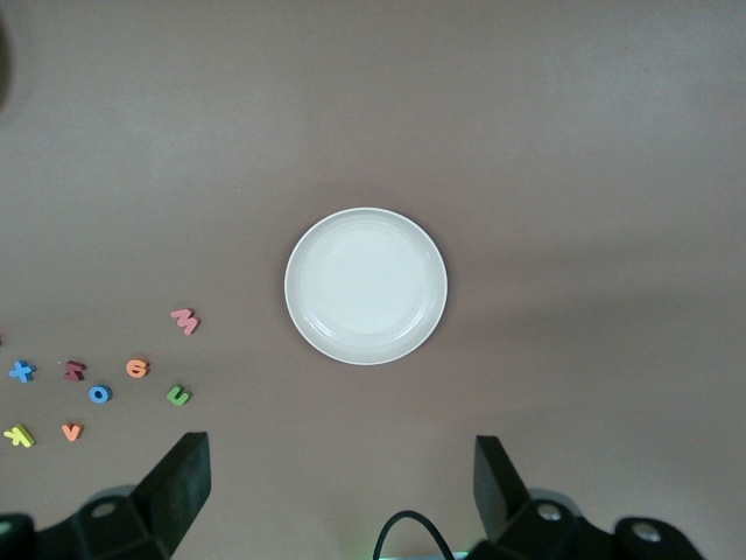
Set the gripper width for the plate: how wide is it?
Answer:
20 cm
If I'm looking through this camera, how far away is the plate?
Answer:
57 cm
